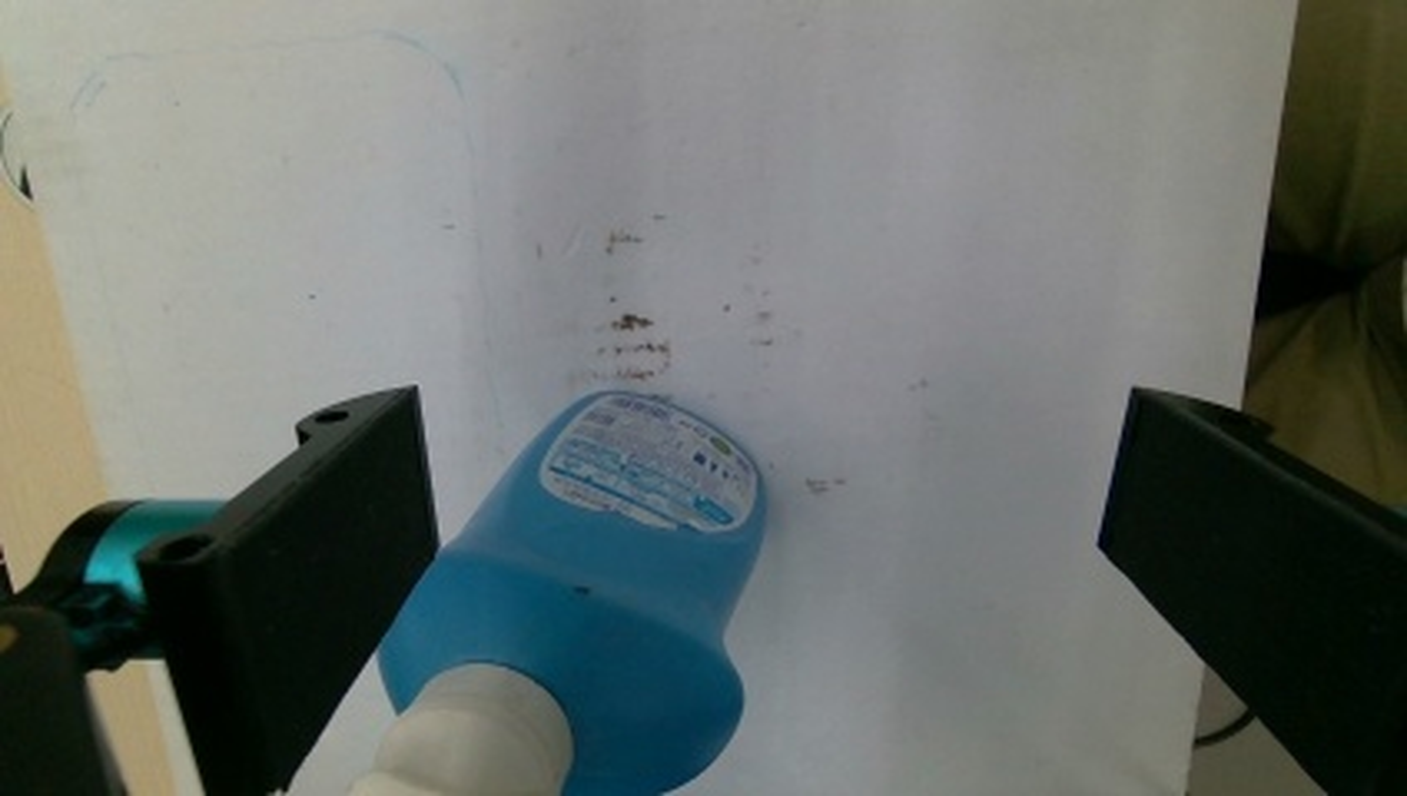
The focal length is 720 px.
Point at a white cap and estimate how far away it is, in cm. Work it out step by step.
Pixel: (476, 741)
Opposite edges: (389, 729), (569, 729)
Span in the image = 569 - 389 = 180 px
Actual span ≈ 3.1 cm
Distance = focal length * actual span / span in the image = 720 * 3.1 / 180 = 12.4 cm
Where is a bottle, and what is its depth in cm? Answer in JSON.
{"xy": [559, 625], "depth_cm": 14.5}
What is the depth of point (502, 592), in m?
0.147
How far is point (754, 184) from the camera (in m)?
0.279
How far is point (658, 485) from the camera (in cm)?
22.7
